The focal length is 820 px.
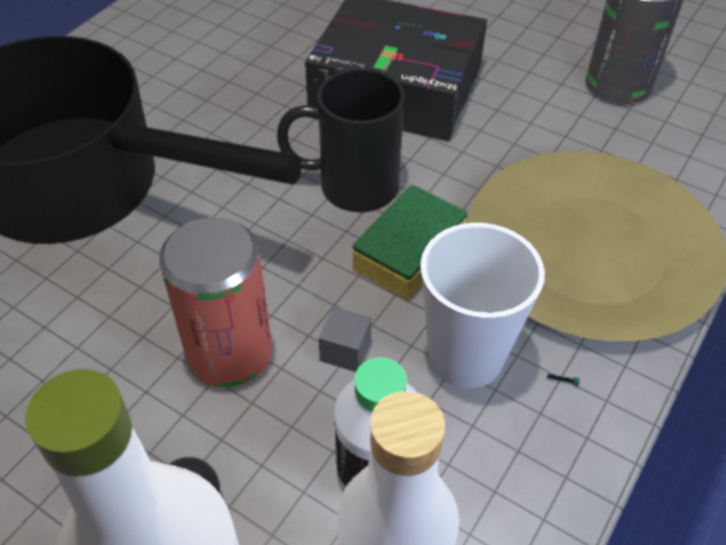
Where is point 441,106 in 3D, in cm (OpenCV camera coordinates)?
(7.2, -15.3, 75.9)

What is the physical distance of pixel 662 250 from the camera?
69.8 centimetres

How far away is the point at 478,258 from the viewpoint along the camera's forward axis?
1.955 feet

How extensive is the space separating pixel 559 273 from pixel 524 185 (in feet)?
0.318

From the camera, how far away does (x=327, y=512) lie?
552mm

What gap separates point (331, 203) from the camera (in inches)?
28.92

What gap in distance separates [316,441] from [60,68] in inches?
17.05

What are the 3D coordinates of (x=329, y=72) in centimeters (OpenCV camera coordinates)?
(-3.2, -18.8, 77.3)

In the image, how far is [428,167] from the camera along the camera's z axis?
76.6 centimetres

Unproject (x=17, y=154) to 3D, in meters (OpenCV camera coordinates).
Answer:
(-0.327, -0.111, 0.768)

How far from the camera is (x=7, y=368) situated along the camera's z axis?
0.621m

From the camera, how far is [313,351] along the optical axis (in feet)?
2.081

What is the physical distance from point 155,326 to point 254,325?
0.118 m

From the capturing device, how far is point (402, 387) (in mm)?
475

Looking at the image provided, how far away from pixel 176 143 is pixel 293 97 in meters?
0.227

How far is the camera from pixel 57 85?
770 mm

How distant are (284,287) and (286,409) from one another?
0.375 feet
